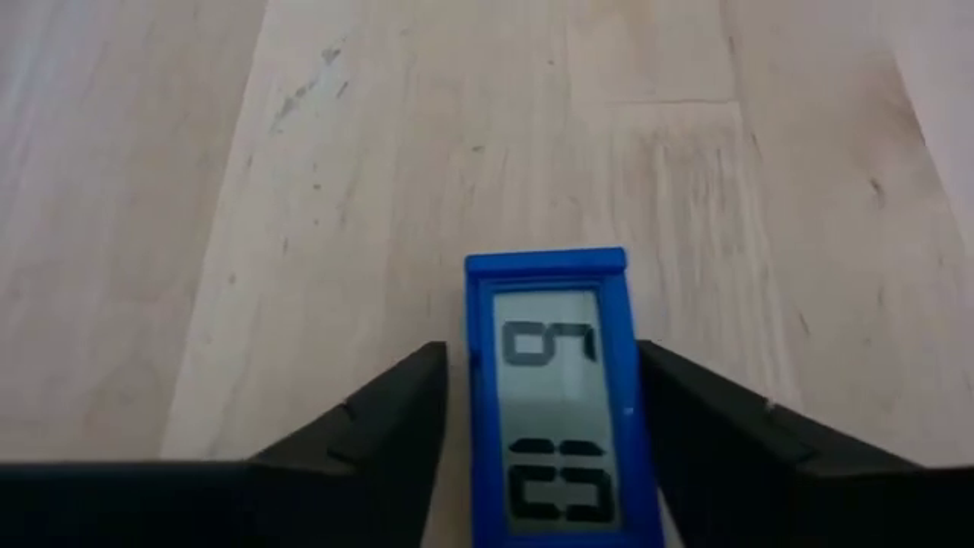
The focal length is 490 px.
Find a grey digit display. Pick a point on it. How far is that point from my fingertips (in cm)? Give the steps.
Where the fingertips would meet: pixel (537, 359), depth ~ 10.9 cm
Grey digit display: pixel (562, 399), depth ~ 8.8 cm
Ahead = object depth - fingertip depth = 8.8 - 10.9 = -2.1 cm
Right of the fingertips ~ 0.3 cm
Down from the fingertips ~ 0.4 cm
Distance = sqrt(ahead**2 + right**2 + down**2) = sqrt((-2.1)**2 + 0.3**2 + 0.4**2) = 2.2 cm
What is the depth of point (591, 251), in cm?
9.5
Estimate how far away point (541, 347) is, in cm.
9.1
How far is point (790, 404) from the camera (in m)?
0.104
